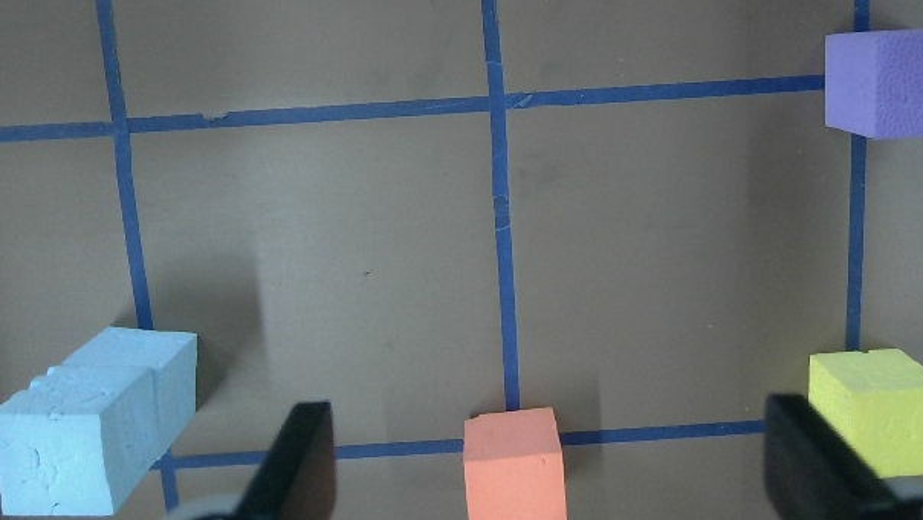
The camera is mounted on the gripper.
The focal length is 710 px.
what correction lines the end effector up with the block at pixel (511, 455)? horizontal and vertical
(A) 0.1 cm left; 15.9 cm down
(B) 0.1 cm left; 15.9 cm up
A
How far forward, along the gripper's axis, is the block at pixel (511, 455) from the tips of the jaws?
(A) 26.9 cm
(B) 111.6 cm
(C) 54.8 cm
A
